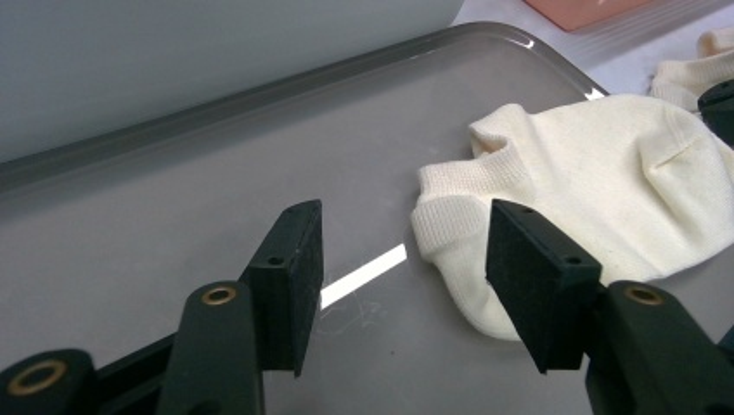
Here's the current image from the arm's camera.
Q1. what is distance between the surface at (397,322) and the grey tray seen at (173,173)
A1. About 3.8 in

Q2. How far is the grey tray seen at (173,173) from where the picture was taken?
A2. About 5.5 in

Q3. What's the depth to the cream sock seen at (606,189)?
A3. About 5.6 in

